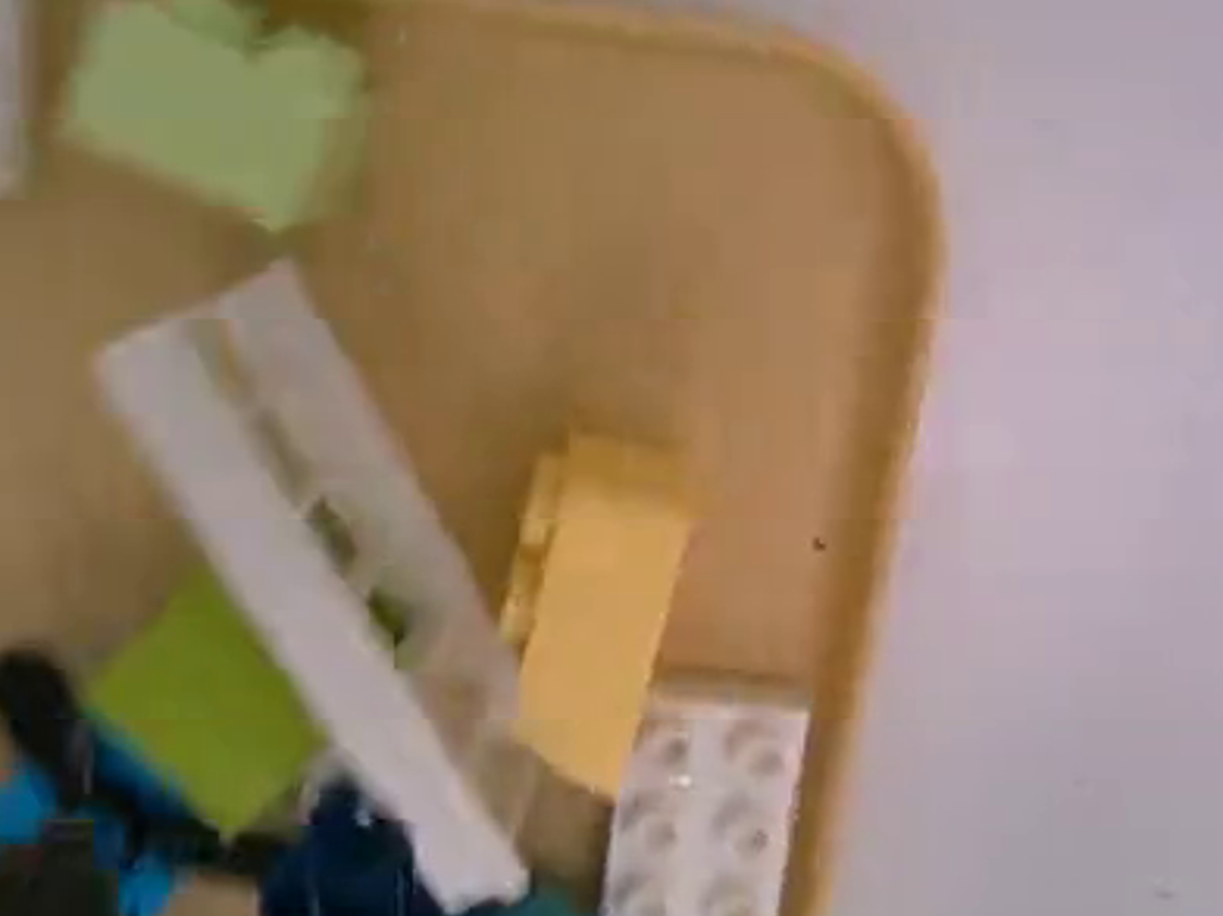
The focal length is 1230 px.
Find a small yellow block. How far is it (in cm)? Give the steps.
Pixel: (611, 504)
Edges: (545, 760), (628, 446)
Apparent size = √((628 - 545)² + (760 - 446)²) = 325 px
Real size ≈ 5.1 cm
Distance from the camera = focal length · real size / apparent size = 1230 · 5.1 / 325 = 19.3 cm
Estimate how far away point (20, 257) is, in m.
0.20
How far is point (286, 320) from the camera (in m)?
0.20
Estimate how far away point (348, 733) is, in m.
0.18
